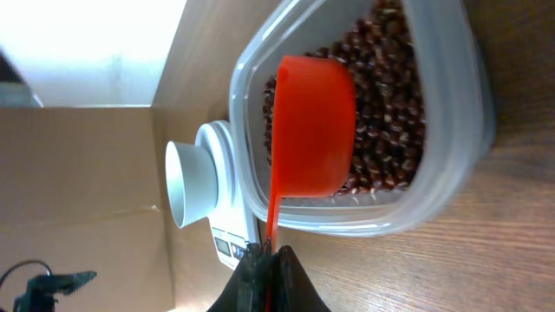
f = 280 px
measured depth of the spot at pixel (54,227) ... 96 cm
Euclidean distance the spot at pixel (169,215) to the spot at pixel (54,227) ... 39 cm
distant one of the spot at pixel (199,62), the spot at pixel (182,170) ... the spot at pixel (199,62)
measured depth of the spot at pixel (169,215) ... 100 cm
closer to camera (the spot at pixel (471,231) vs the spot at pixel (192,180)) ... the spot at pixel (471,231)
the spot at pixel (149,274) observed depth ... 108 cm
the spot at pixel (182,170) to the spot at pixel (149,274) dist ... 94 cm
